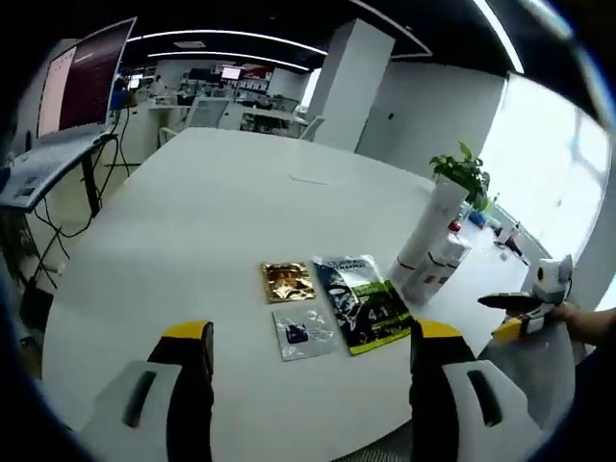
- Okay, the surface at 238,338 versus the surface at 338,59: which one's closer to the camera?
= surface at 238,338
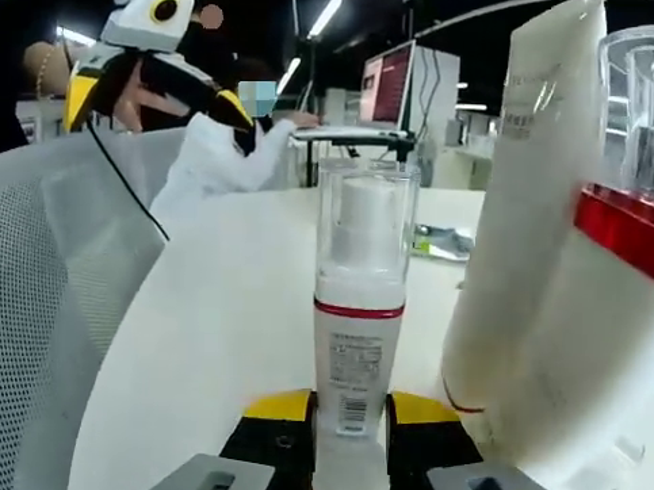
- Okay, the surface at 477,77 versus the surface at 194,333: which one's closer to the camera?
= surface at 194,333
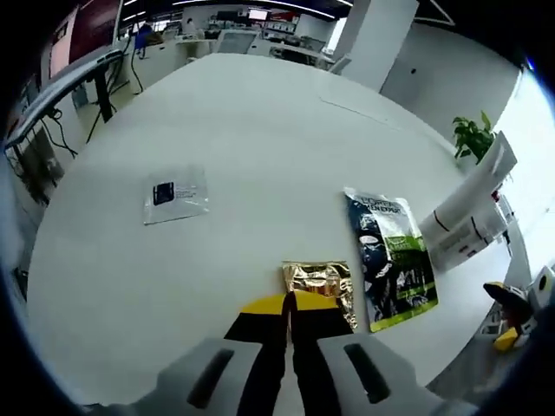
- Okay, the surface at 162,208 versus the surface at 371,327: which one's closer to the camera?
= surface at 371,327
